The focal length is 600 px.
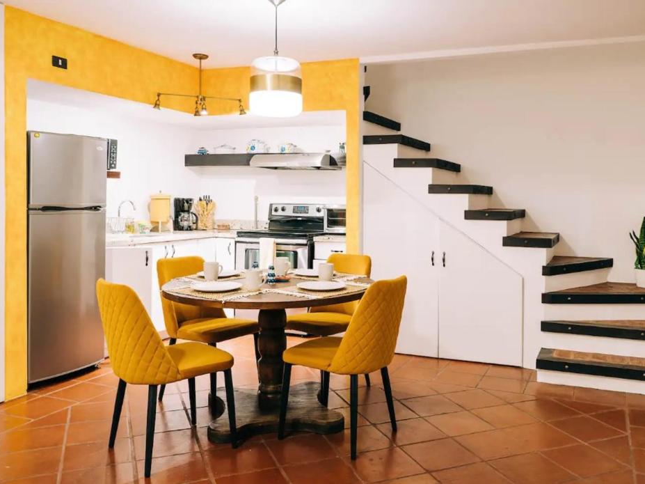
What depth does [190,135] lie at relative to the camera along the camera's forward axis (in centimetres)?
681

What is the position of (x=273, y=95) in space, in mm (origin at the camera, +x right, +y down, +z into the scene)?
(-266, -788, 3247)

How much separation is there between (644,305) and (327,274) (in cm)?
260

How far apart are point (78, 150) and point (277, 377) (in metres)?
2.23

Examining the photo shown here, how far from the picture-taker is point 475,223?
4.88 metres

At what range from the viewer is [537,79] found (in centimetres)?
549

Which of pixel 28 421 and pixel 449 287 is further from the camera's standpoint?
pixel 449 287

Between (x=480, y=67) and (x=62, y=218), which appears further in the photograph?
(x=480, y=67)

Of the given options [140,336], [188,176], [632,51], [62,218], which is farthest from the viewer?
[188,176]

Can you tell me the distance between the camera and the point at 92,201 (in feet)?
14.9

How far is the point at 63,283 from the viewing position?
14.2 feet

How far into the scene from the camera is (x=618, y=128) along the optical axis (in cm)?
524

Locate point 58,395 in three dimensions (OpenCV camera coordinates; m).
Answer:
(-1.77, 1.03, 4.04)

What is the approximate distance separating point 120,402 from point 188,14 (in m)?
2.55

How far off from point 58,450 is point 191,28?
9.74 feet

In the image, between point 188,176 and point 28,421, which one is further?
point 188,176

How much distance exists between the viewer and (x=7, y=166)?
155 inches

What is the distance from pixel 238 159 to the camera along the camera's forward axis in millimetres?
6350

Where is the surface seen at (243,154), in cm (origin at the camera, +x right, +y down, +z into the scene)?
(-82, -92, 631)

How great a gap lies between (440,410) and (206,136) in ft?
14.2

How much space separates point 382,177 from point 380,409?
2186mm

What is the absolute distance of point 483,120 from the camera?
5702 millimetres

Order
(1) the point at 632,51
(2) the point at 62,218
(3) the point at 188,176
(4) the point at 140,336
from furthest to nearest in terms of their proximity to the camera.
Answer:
(3) the point at 188,176 → (1) the point at 632,51 → (2) the point at 62,218 → (4) the point at 140,336
